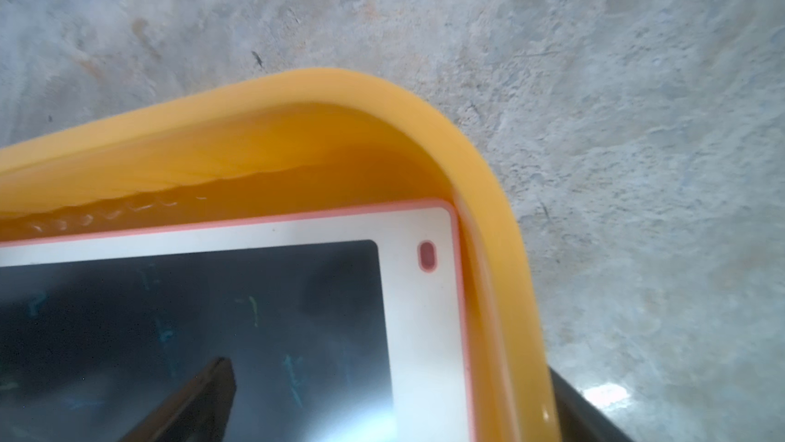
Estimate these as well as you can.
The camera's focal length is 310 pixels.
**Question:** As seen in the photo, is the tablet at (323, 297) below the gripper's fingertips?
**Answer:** No.

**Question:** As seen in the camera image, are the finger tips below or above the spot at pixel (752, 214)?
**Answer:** Below.

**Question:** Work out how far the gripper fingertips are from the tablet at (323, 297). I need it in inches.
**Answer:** Roughly 1.2 inches.

